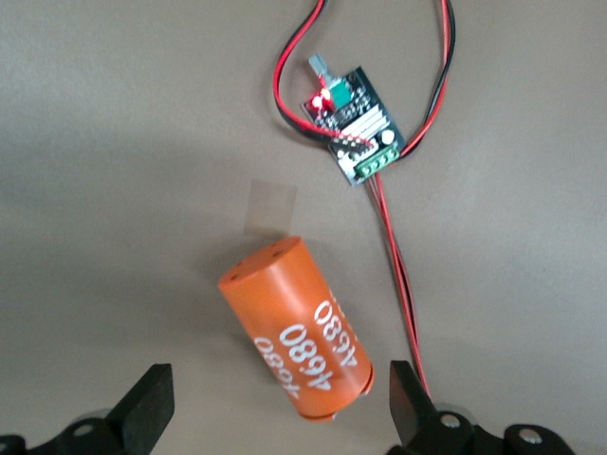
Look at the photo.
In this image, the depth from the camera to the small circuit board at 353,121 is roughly eighteen centimetres.
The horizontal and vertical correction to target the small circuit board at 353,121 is three centimetres right and twelve centimetres up.
